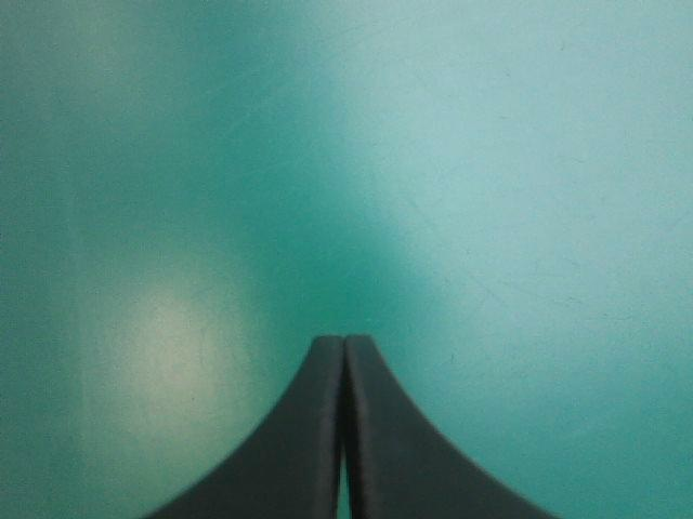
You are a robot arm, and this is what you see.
How far back from the lens is the spot at (285, 271) in centimetres? Answer in JSON. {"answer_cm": 30}
From the camera, how far is the spot at (133, 170) in centimetres? Answer in JSON. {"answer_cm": 31}
So how far away from us is the spot at (61, 134) in this picture in centimetres? Answer in JSON. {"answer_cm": 32}
How far are the spot at (61, 134) and the spot at (688, 324) from each other in centimetres? Answer in JSON. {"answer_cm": 36}
40cm: is the spot at (688, 324) farther than that from the camera? Answer in JSON. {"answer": false}
